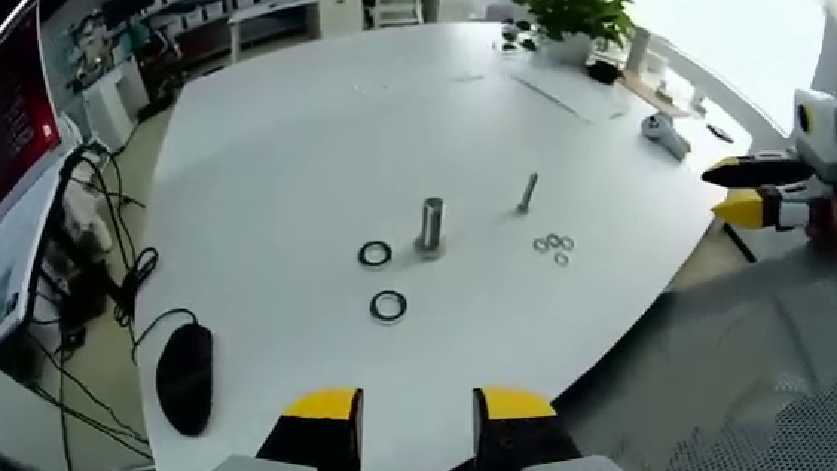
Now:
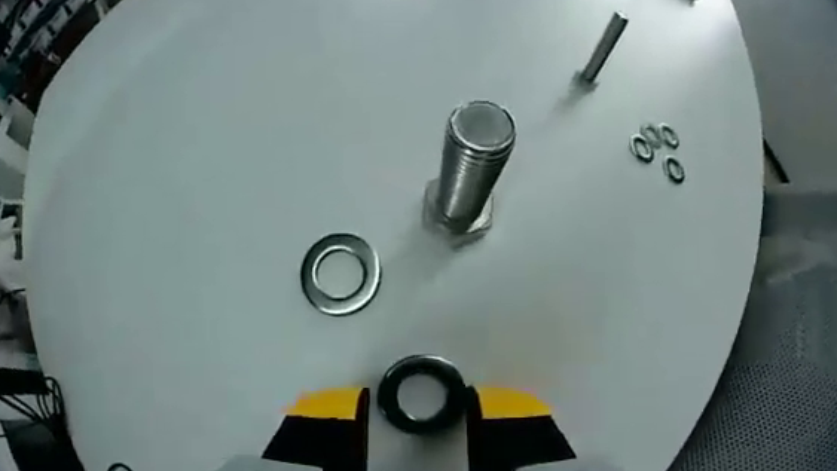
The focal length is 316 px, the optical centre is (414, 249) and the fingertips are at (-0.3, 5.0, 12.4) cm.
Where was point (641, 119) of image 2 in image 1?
[549, 231]
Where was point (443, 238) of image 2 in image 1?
[419, 254]
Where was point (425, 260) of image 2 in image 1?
[410, 260]
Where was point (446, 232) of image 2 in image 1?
[421, 252]
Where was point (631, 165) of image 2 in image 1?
[529, 251]
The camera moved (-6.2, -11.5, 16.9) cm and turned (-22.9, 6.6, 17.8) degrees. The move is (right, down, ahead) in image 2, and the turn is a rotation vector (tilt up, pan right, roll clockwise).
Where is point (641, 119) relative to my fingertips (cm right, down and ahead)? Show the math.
In image 1: (549, 231)
Lens distortion: too large to triangulate
Depth by eye ≈ 16.0 cm
Right of the camera ≈ 15.4 cm
Down from the camera ≈ -8.9 cm
From the fingertips = (right, down, depth) − fingertips = (15.4, -8.9, 16.0) − (-0.3, 5.0, 12.4) = (15.7, -13.9, 3.6) cm
Would the fingertips close on that exact spot? no
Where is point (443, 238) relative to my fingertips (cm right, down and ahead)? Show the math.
In image 1: (419, 254)
Lens distortion: small
Corrected for the turn = (419, 254) rotated by (22.9, -6.6, -17.8) degrees = (362, 127)
Parallax in y = 127 − 238 = -111 px
Pixels from centre = 127 − 249 = -122 px
Depth = (focal length × move down − pixels from centre × move ahead) / parallax = (316 × (-11.5) − (-122) × 16.9) / (-111) = (-3634 − (-2061.8)) / (-111) = -1572.2 / (-111) = 14.2 cm
Right of the camera = (x − centre x) × depth / focal length = (443 − 414) × 14.2 / 316 = 1.3 cm
Down from the camera = (y − centre y) × depth / focal length = (238 − 249) × 14.2 / 316 = -0.5 cm
From the fingertips = (right, down, depth) − fingertips = (1.3, -0.5, 14.2) − (-0.3, 5.0, 12.4) = (1.6, -5.5, 1.8) cm
Would the fingertips close on that exact spot? no
